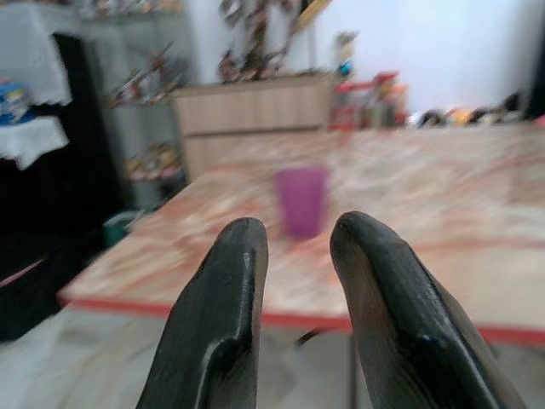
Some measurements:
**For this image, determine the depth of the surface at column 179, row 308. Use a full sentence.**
The range from the camera to the surface at column 179, row 308 is 6.5 cm.

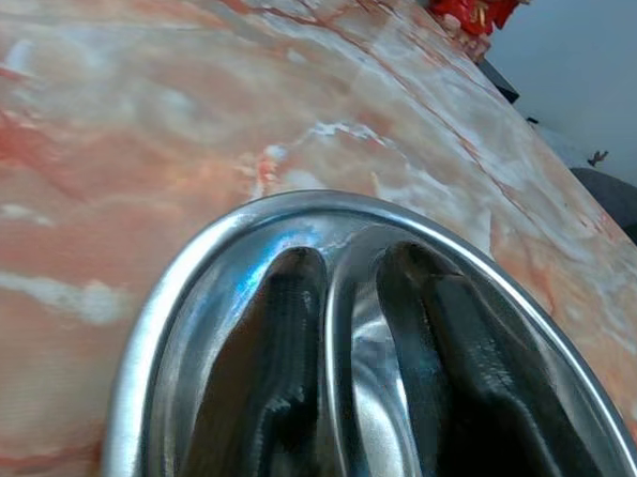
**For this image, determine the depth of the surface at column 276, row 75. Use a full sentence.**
The range from the camera to the surface at column 276, row 75 is 28.9 cm.

